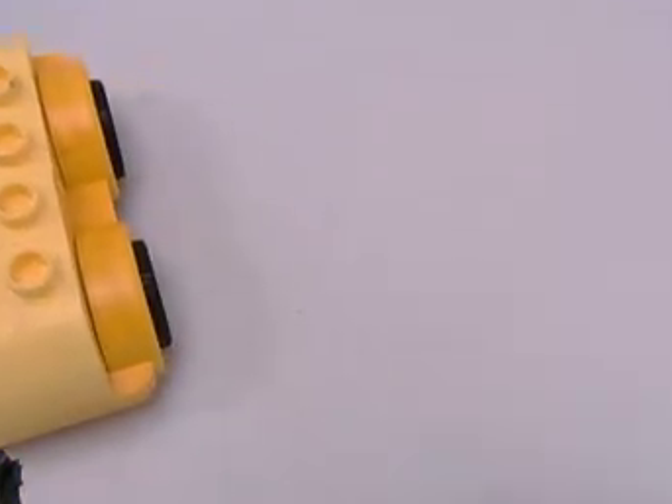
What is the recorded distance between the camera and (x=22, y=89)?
0.584 feet

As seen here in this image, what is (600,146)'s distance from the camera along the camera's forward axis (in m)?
0.237

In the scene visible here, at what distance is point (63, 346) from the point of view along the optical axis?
16.1 centimetres

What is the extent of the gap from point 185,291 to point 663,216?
0.143 m

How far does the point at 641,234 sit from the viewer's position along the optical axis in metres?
0.226

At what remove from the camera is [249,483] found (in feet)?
0.608

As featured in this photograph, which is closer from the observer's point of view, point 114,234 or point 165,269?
point 114,234

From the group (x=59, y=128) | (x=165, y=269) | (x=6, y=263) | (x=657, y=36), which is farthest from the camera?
(x=657, y=36)

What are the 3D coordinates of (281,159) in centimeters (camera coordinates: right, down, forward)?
(-1.6, -2.7, 22.3)

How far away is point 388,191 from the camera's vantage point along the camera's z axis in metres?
0.223

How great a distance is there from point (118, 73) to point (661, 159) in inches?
6.69

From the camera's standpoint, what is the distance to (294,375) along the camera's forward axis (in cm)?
19.7

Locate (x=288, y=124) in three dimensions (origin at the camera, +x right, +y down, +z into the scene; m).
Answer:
(-0.014, -0.038, 0.228)

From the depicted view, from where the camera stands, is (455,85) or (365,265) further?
(455,85)

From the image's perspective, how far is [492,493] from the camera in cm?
19.0

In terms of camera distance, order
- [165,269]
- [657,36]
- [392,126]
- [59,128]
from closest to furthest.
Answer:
[59,128] → [165,269] → [392,126] → [657,36]

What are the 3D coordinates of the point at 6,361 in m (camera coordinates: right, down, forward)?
(-0.065, 0.022, 0.158)

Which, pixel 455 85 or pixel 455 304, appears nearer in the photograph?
pixel 455 304

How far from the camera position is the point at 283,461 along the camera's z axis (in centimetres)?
18.8

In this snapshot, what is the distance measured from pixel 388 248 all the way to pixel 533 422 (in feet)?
0.198

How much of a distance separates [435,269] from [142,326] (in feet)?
0.270

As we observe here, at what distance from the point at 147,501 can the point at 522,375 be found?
97 mm

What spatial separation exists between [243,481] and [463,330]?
68mm
